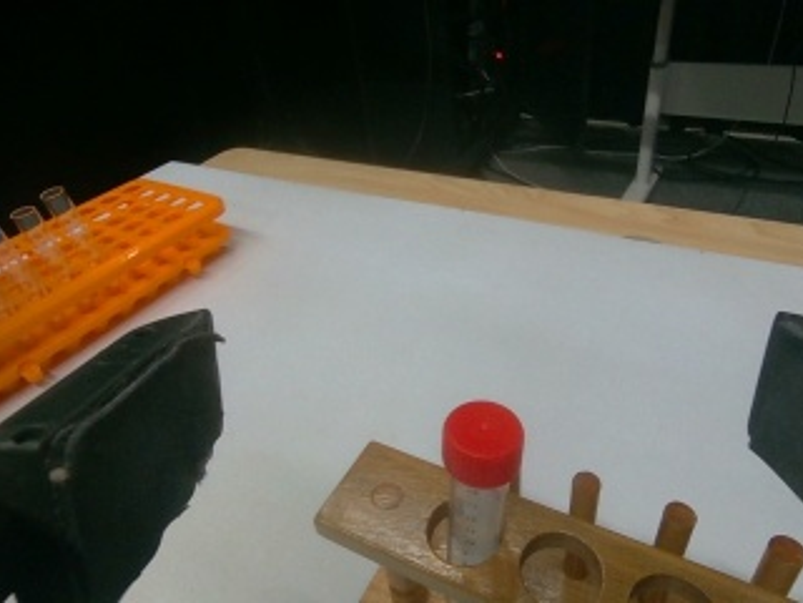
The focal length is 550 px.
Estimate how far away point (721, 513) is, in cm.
24.7
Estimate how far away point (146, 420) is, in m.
0.069
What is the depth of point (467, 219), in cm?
47.7
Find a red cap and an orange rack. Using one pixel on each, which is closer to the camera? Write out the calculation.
Red cap: at (483, 425), depth ≈ 13.7 cm
Orange rack: at (154, 237), depth ≈ 41.1 cm
Compare the depths: 13.7 < 41.1
Closer to the camera: red cap
